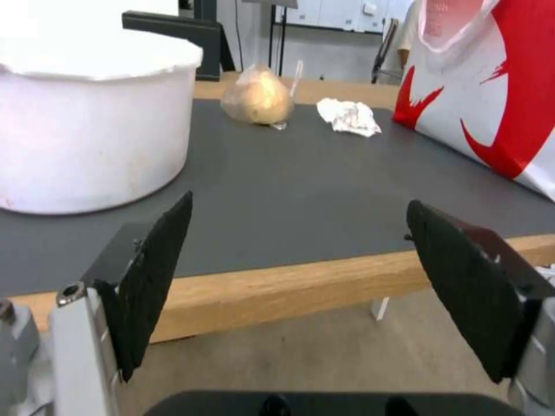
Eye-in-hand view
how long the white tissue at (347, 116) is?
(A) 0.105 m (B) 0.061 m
(A)
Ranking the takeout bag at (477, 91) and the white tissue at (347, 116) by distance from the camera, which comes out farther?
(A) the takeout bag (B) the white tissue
(B)
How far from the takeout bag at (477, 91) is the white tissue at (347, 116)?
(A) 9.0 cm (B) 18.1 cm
(B)
